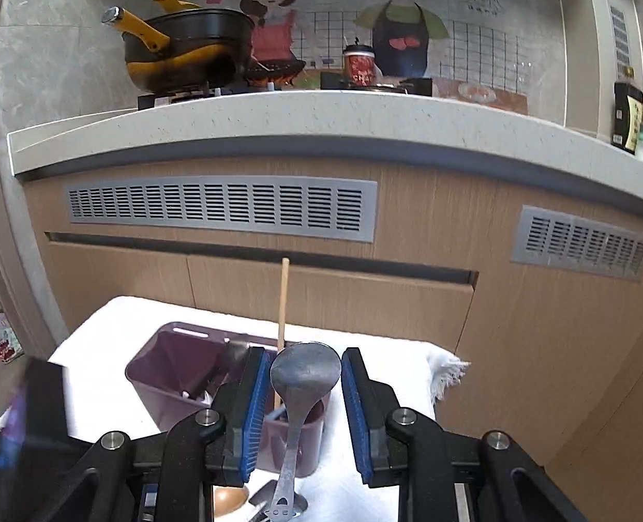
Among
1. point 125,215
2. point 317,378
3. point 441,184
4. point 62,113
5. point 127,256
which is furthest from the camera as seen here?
point 62,113

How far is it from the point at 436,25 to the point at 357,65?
0.289m

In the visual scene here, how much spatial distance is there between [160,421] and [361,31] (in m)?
0.993

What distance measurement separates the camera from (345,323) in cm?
47.4

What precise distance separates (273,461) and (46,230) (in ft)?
2.360

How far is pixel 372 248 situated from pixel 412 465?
0.366 metres

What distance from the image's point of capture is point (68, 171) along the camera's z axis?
1.504 feet

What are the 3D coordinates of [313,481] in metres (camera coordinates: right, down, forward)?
(-0.005, 0.216, 0.259)

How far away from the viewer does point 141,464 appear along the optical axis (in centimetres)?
5.7

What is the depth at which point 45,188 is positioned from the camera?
48.9 cm

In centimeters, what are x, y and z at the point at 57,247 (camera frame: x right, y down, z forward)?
(-61.1, -4.0, 55.2)

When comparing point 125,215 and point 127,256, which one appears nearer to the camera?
point 125,215

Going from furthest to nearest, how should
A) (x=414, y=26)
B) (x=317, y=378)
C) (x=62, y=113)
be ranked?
(x=414, y=26)
(x=62, y=113)
(x=317, y=378)

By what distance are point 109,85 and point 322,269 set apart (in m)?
0.889

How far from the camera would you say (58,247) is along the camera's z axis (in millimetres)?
553

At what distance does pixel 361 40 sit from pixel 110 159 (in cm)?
73.1

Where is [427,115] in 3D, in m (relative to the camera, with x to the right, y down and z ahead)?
(0.116, -0.159, 0.310)

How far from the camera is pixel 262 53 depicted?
0.814m

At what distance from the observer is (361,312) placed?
462 millimetres

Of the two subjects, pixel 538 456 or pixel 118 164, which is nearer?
pixel 118 164

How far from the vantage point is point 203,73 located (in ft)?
1.812

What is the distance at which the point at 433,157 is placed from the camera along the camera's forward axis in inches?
13.86

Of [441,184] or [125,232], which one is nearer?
[441,184]
